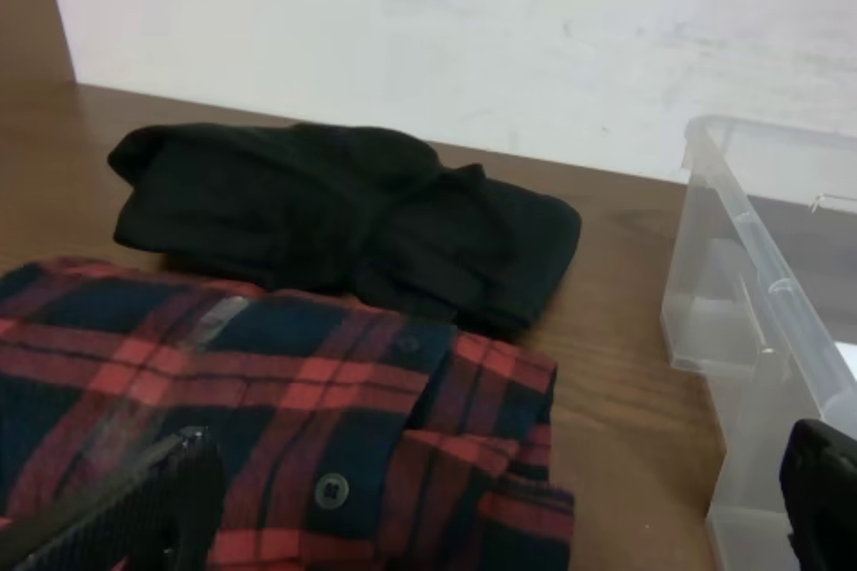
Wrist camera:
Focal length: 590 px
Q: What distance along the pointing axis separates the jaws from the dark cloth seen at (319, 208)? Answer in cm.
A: 25.4 cm
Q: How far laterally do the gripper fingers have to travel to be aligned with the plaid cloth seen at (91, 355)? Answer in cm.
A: 16.2 cm to the left
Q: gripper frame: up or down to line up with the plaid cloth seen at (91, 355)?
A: down
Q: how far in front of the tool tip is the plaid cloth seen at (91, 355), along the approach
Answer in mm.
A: 123 mm
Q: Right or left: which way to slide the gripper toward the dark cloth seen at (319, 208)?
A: left
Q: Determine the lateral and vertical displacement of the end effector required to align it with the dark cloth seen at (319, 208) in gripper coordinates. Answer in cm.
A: 10.2 cm to the left and 6.2 cm down
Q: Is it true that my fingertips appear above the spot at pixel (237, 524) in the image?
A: yes
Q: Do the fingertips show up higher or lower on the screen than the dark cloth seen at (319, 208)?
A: lower
